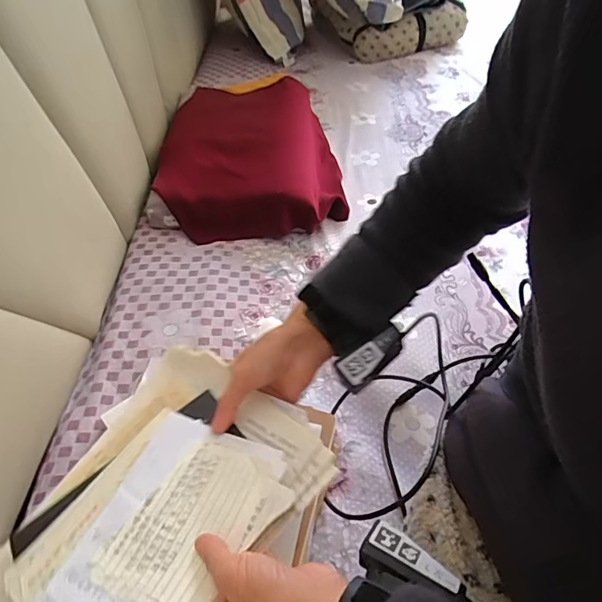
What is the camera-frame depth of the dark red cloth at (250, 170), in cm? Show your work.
Opposite edges: (152, 191), (344, 191)
Actual span across the line of sight: about 34.0 cm
Span in the image = 344 - 152 = 192 px
Focal length: about 480 px
Distance = focal length * actual span / span in the image = 480 * 34.0 / 192 = 85.0 cm
